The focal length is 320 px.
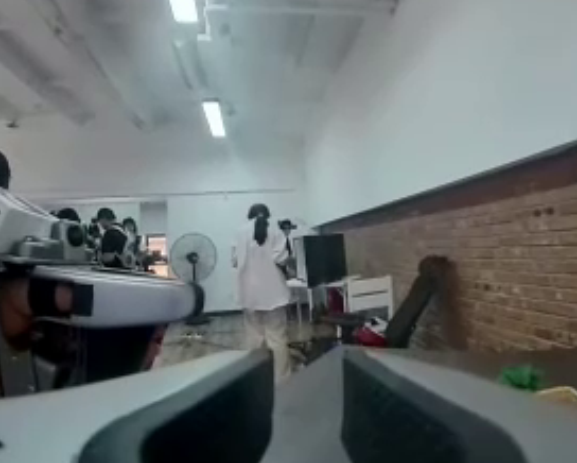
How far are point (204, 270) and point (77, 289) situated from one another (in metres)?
5.132

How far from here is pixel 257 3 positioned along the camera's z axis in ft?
6.085

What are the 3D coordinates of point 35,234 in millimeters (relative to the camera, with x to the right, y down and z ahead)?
(-190, 6, 209)

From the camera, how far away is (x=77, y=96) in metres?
4.419

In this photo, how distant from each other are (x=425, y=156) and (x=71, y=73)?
4.663 m

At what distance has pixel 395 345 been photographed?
5.859 ft

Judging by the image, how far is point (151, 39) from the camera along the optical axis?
3.066 meters

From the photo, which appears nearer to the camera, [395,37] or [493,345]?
[493,345]

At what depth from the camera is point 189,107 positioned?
15.842ft

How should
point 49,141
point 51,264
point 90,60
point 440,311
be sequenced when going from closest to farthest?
1. point 51,264
2. point 440,311
3. point 90,60
4. point 49,141

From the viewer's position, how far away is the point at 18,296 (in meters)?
0.178

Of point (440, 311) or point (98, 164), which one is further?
point (98, 164)

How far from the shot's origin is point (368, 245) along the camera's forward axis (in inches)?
126.06

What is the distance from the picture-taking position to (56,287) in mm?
183

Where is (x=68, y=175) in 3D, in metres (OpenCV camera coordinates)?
(-3.867, -0.914, 5.017)

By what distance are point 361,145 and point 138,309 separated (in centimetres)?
285.7

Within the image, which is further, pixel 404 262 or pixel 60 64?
pixel 60 64

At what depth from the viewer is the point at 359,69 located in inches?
105.76

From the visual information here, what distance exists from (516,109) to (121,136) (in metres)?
5.771

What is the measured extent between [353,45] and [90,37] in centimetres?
287.5

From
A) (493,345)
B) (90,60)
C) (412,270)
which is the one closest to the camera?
(493,345)

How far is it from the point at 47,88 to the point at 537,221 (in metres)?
5.799

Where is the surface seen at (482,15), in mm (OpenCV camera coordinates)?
(873, -961, 1113)
